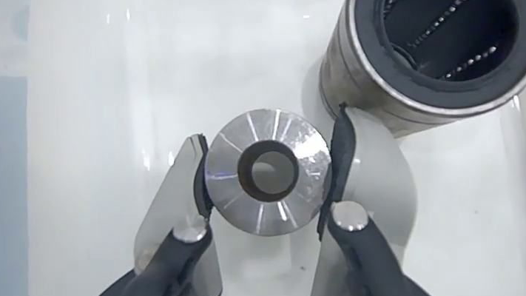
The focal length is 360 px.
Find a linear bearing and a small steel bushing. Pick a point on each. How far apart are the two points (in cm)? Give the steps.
Linear bearing: pixel (434, 29), depth ≈ 12.0 cm
Small steel bushing: pixel (300, 148), depth ≈ 10.6 cm
Gap in the image plane ≈ 6.2 cm
Depth gap = 12.0 - 10.6 = 1.4 cm
Total distance = √(gap in the image plane² + depth gap²) = √(6.2² + 1.4²) = 6.4 cm
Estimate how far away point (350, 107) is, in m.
0.113
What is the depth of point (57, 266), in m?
0.151
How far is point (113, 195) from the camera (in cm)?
15.4
